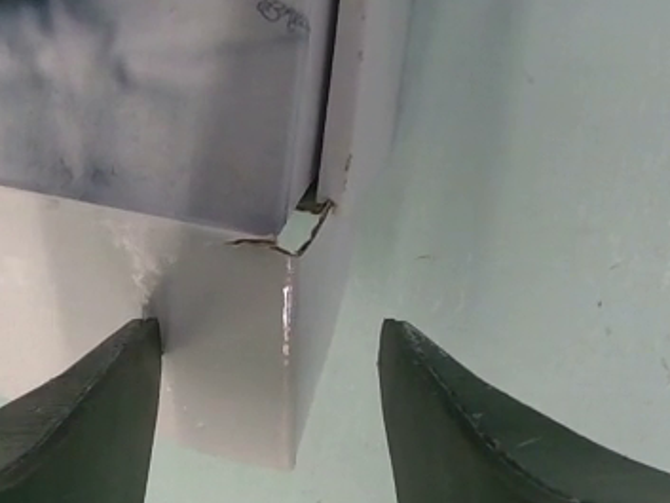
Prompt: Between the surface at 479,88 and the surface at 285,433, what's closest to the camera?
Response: the surface at 285,433

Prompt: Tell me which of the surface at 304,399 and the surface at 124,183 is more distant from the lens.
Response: the surface at 304,399

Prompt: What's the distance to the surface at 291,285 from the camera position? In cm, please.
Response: 12.1 cm

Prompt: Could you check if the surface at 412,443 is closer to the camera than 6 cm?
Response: no

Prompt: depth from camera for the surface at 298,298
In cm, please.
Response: 12.3 cm

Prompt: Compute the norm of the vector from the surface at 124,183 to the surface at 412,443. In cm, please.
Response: 6.1 cm

